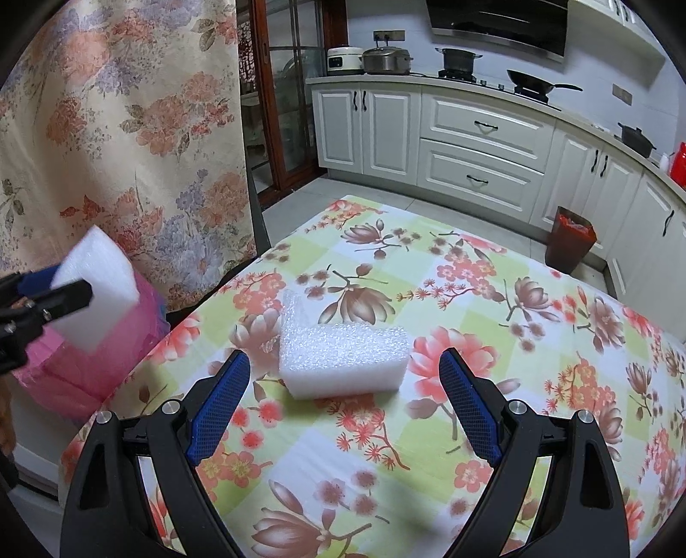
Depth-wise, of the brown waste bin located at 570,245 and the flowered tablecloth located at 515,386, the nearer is the flowered tablecloth.
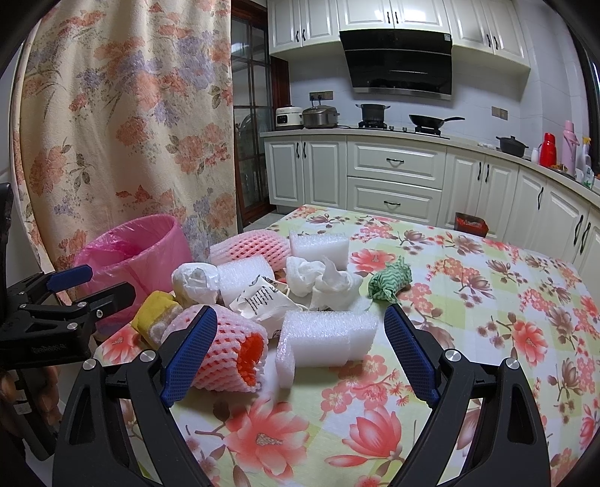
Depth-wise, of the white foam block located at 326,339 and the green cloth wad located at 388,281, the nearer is the white foam block.
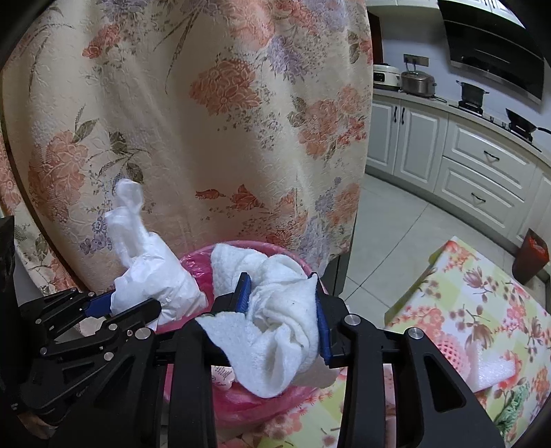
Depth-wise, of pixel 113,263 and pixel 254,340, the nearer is pixel 254,340.
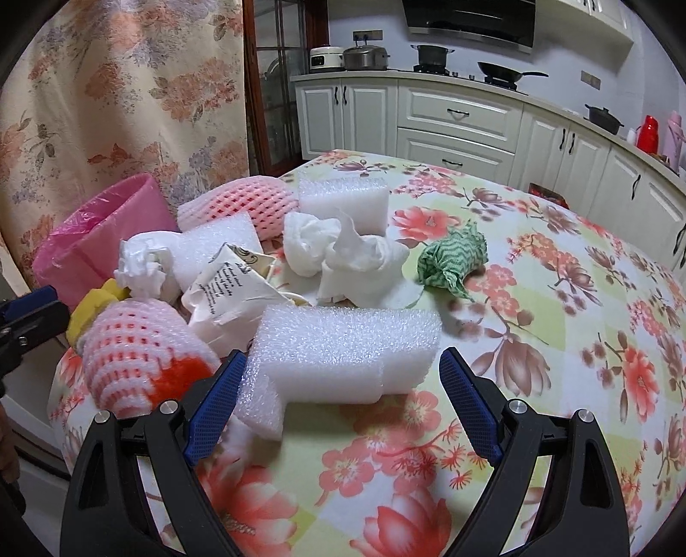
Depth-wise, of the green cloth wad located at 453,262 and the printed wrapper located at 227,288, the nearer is the printed wrapper.
